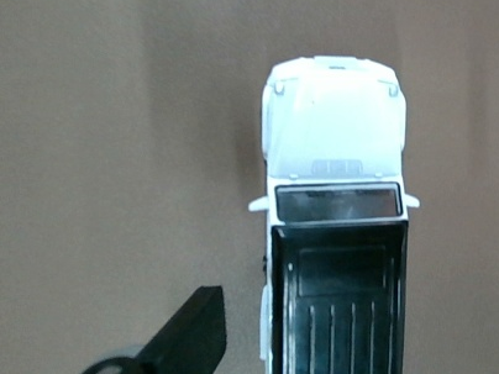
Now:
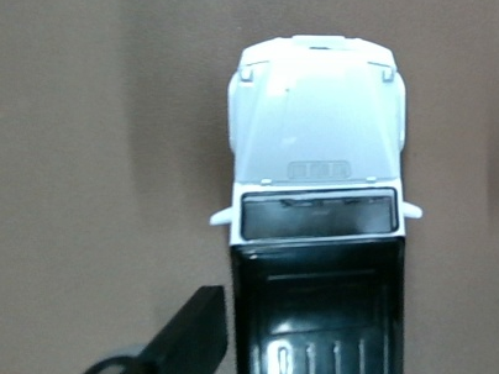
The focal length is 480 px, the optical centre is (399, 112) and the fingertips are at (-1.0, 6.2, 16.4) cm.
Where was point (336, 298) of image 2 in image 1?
[353, 268]
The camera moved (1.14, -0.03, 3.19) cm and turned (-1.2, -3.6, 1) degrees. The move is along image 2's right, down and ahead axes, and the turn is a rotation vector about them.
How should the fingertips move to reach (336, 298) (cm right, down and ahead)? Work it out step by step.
Same point in image 1: (353, 268)
Lens distortion: small
With the camera's turn undone = (353, 268) rotated by (1.2, 3.6, -1) degrees = (386, 257)
Parallax in x = 386 - 336 = 50 px
Pixels from centre = 386 - 399 = -13 px
Depth = (focal length * move right - pixels from centre * move ahead) / parallax = (480 * 1.14 - (-13) * 3.19) / 50 = (547.2 - (-41.47)) / 50 = 588.67 / 50 = 11.8 cm
Right of the camera = (x - centre x) * depth / focal length = (336 - 399) * 11.8 / 480 = -1.5 cm
Down from the camera = (y - centre y) * depth / focal length = (298 - 112) * 11.8 / 480 = 4.6 cm
Offset = (right, down, depth) - fingertips = (-1.5, 4.6, 11.8) - (-1.0, 6.2, 16.4) = (-0.5, -1.6, -4.6) cm
Between the fingers? no
